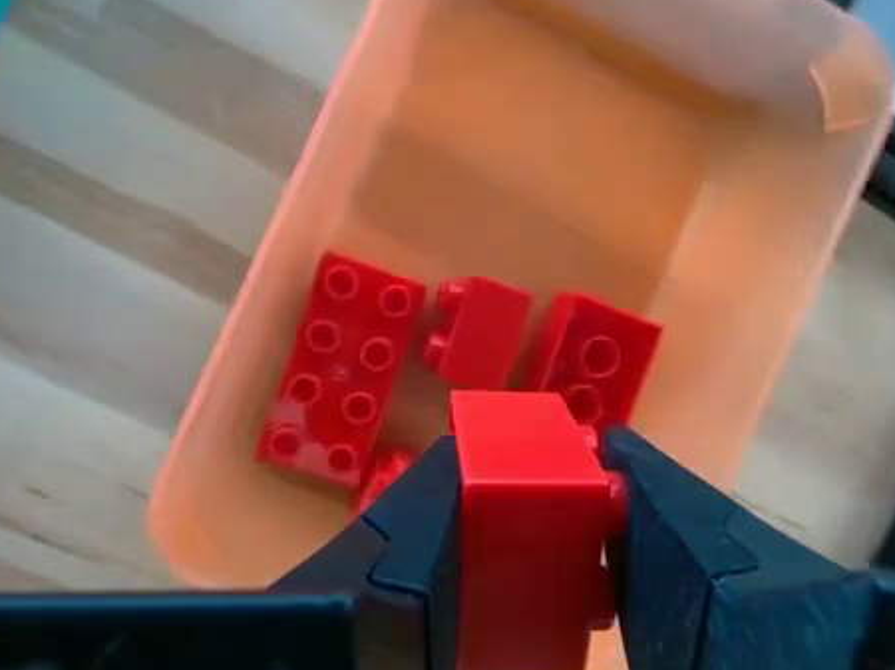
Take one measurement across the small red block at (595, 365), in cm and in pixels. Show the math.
Real size ≈ 3.5 cm
Edge pixels: (536, 341), (641, 384)
Size in pixels = √((641 - 536)² + (384 - 341)²) = 113 px
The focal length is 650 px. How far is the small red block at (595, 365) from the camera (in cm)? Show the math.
Distance = focal length · real size / size in pixels = 650 · 3.5 / 113 = 20.1 cm
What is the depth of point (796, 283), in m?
0.169
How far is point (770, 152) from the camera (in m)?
0.202
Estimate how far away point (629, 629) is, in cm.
8.2
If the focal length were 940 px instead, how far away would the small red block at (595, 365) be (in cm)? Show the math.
Distance = focal length · real size / size in pixels = 940 · 3.5 / 113 = 29.1 cm
